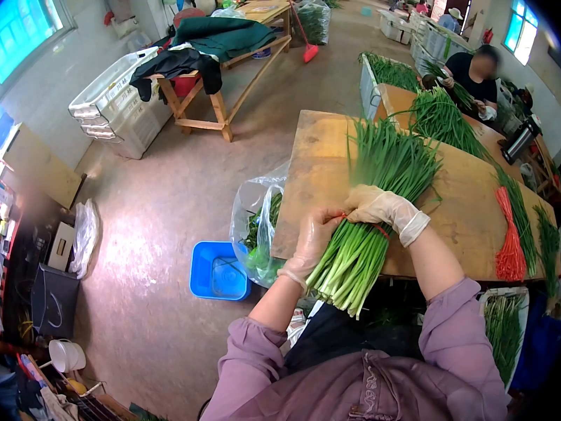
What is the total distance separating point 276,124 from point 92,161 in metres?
1.634

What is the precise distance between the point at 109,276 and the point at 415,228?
143.4 cm

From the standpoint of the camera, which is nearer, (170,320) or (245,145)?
(170,320)

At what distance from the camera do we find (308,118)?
59.7cm

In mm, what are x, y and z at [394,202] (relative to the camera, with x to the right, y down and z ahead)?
(172, -11, 294)

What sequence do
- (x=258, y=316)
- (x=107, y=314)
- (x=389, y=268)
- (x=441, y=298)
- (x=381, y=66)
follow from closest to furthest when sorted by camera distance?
1. (x=441, y=298)
2. (x=258, y=316)
3. (x=389, y=268)
4. (x=107, y=314)
5. (x=381, y=66)

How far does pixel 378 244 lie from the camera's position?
1.133 feet

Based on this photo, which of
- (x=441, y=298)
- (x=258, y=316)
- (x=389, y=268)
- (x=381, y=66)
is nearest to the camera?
(x=441, y=298)

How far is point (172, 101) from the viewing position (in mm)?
1095

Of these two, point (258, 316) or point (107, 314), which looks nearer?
point (258, 316)

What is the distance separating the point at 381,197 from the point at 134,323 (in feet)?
4.062

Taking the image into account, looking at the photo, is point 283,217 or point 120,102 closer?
point 283,217

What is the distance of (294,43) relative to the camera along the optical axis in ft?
6.662

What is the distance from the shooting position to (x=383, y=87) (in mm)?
860

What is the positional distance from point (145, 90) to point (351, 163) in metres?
1.140

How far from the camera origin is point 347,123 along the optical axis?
1.910 ft

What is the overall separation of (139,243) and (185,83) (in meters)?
1.292

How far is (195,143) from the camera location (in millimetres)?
1341

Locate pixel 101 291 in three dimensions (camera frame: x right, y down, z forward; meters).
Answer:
(-1.067, 0.507, 0.901)

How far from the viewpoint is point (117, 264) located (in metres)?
0.972

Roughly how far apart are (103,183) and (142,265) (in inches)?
32.69

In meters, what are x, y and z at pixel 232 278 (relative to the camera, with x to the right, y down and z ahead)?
(-0.223, 0.320, 0.956)

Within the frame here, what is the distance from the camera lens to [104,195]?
1189 millimetres
